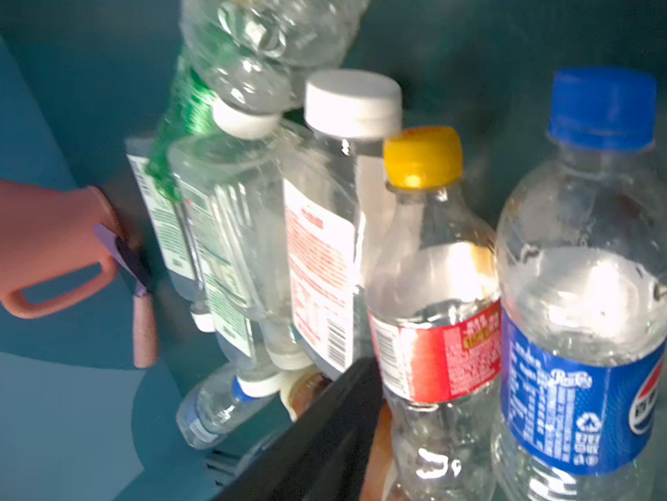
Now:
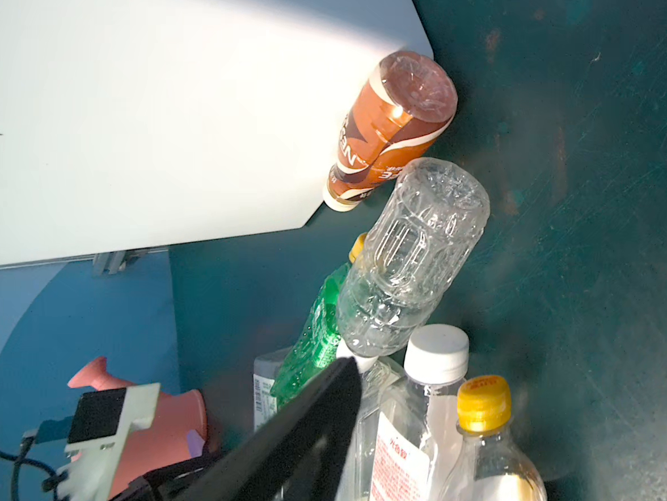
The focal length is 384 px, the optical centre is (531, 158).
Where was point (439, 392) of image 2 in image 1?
[365, 152]
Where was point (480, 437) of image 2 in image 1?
[420, 195]
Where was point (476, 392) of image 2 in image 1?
[411, 140]
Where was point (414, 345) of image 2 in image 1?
[315, 88]
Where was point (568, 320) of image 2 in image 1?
[547, 47]
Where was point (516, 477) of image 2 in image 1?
[470, 245]
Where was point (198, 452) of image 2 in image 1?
[111, 246]
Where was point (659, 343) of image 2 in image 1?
out of view
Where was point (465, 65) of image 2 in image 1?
out of view
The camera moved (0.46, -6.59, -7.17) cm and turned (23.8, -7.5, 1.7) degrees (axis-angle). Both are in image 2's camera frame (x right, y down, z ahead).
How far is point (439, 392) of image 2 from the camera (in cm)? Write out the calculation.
In image 1: (365, 152)
Lens distortion: small, but non-square pixels can throw off triangulation
Depth by eye ~ 23.7 cm
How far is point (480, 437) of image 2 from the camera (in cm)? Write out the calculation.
In image 1: (420, 195)
Lens distortion: small, but non-square pixels can throw off triangulation
Depth by eye ~ 20.6 cm
